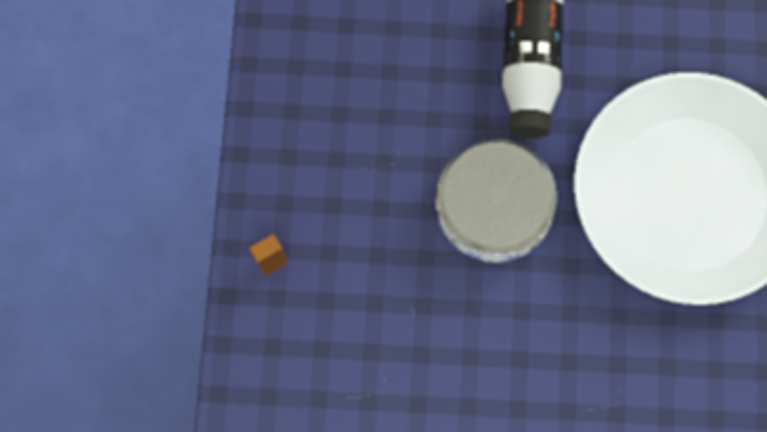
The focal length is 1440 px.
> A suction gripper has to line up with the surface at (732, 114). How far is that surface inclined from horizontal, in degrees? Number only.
39
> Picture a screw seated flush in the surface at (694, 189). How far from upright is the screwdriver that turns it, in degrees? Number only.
0
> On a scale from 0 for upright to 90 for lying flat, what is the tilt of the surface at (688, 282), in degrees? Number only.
51
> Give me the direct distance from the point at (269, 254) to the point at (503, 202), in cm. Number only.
17
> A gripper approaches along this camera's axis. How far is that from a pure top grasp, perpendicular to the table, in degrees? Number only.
14
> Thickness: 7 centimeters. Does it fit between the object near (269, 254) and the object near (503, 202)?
yes
